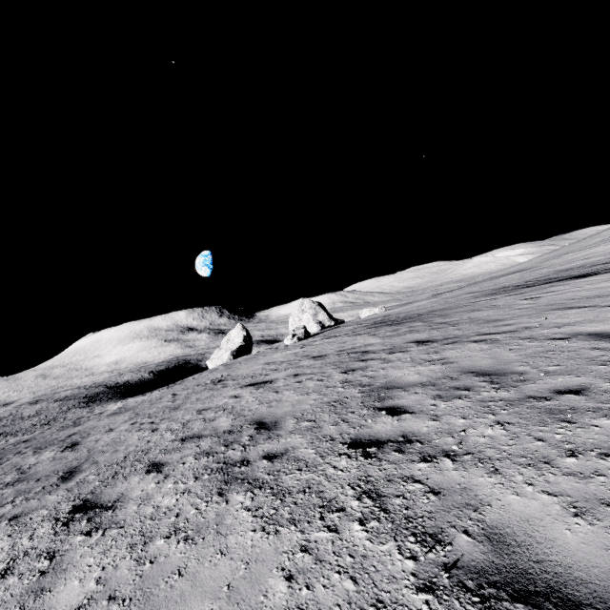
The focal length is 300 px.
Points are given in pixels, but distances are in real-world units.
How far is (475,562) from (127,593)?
2.86 m

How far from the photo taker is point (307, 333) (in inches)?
1054

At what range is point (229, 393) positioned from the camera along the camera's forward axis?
1002 centimetres

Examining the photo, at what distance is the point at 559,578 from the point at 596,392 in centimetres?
292

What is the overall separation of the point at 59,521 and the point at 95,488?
2.65ft

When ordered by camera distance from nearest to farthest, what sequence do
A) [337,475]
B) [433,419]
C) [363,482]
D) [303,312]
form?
[363,482] < [337,475] < [433,419] < [303,312]

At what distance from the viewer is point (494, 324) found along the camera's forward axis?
30.1ft

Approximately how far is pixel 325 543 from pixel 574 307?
9.93 metres

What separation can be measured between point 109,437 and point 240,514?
23.9 feet

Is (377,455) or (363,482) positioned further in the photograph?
(377,455)

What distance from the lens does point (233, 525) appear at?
3.12 meters

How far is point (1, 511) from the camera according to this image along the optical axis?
201 inches

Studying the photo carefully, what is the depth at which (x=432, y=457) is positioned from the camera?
134 inches

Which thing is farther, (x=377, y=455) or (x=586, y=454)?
(x=377, y=455)

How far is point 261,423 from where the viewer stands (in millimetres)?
5906

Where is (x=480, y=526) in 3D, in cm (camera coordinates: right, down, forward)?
(138, 174, 240)

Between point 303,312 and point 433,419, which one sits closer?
point 433,419

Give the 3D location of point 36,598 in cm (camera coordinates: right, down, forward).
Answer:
(-253, 276, 288)

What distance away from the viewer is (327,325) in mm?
44062

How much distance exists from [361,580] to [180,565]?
1.69 meters

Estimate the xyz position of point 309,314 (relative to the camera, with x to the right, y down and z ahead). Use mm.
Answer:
(627, 1323, 44562)

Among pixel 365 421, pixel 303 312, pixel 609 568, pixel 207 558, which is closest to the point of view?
pixel 609 568

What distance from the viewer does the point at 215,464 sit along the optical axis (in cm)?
462
